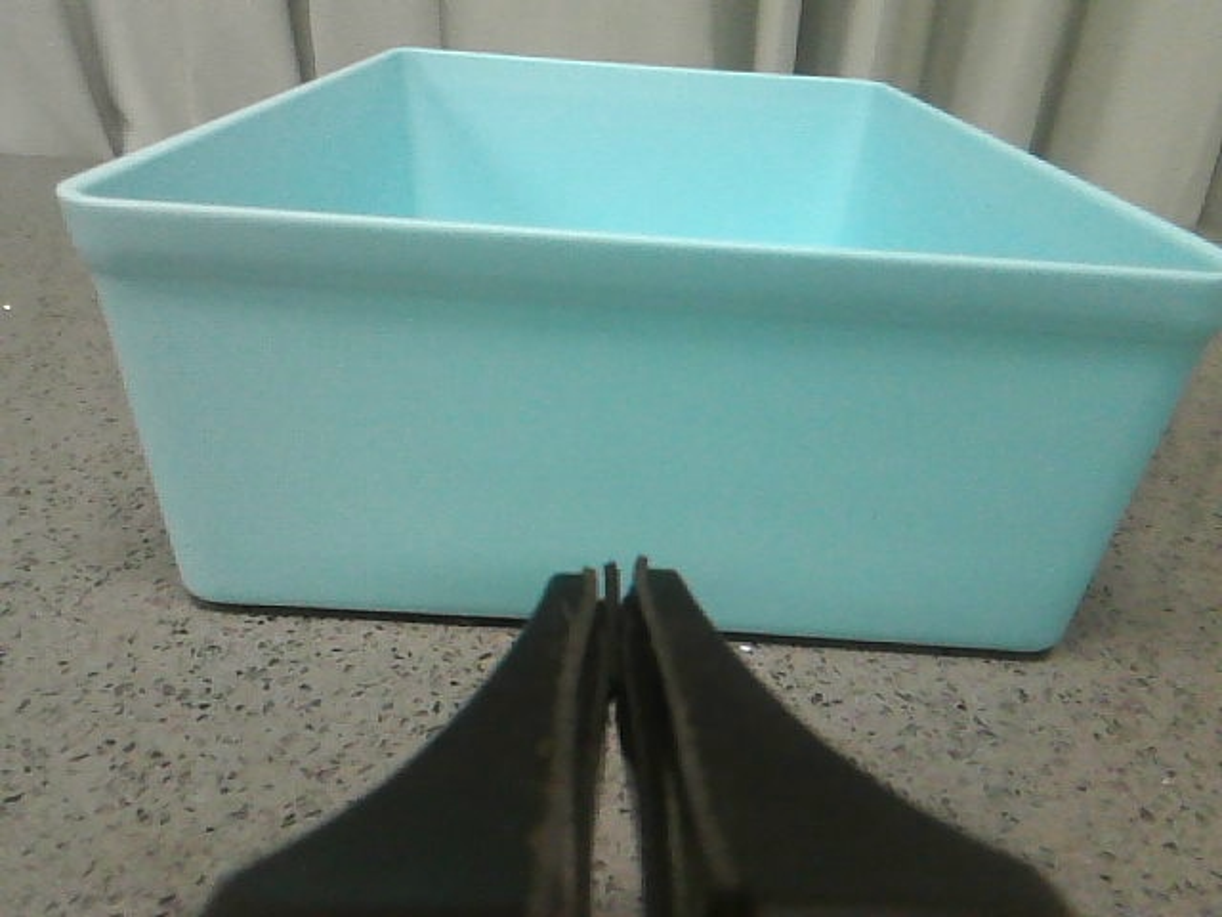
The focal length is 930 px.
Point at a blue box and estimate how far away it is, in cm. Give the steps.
Pixel: (631, 442)
Opposite edges: (106, 313), (1186, 379)
Apparent span = √((1186 - 106)² + (379 - 313)²) = 1082 px
Physical span ≈ 21.8 cm
Distance = focal length · physical span / apparent span = 930 · 21.8 / 1082 = 18.7 cm
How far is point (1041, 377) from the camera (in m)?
0.190
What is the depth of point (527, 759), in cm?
7.4
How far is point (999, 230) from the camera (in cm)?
29.5
